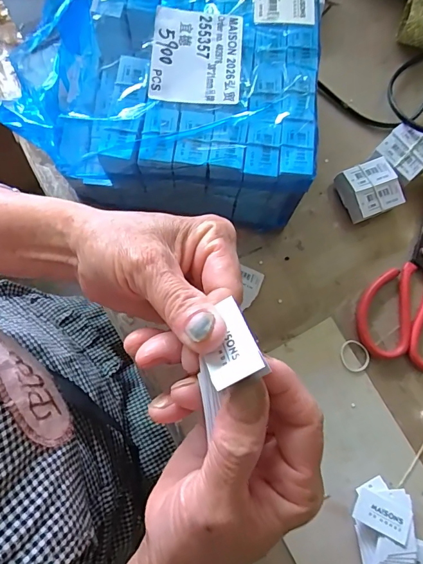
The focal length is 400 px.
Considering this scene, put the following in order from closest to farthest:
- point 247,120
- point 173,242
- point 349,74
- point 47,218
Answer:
1. point 173,242
2. point 47,218
3. point 247,120
4. point 349,74

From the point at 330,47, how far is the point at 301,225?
17.3 centimetres

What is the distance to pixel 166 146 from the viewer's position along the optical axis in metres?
0.257

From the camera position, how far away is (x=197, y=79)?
0.873 ft

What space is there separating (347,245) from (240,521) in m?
0.232

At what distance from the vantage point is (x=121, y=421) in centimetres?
40.1

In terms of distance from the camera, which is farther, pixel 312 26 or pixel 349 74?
pixel 349 74

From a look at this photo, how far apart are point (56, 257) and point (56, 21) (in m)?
0.170

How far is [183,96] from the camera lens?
0.862 feet

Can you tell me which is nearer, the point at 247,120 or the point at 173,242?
the point at 173,242

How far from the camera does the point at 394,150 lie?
32.2cm

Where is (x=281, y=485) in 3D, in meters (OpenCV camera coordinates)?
(0.030, 0.087, 0.171)

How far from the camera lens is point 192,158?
10.07 inches

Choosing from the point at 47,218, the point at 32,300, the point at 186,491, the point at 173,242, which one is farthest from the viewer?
the point at 32,300

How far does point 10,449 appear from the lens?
0.663 feet

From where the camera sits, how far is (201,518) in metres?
0.159

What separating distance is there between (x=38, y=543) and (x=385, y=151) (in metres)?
0.346

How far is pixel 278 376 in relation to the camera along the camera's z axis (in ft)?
0.539

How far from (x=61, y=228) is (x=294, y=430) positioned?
157 millimetres

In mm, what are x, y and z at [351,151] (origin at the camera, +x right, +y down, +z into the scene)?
(120, -112, 343)

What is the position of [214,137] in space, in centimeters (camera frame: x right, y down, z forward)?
(0.2, -9.4, 25.9)

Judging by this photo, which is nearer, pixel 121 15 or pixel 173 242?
pixel 173 242

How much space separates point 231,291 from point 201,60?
176mm
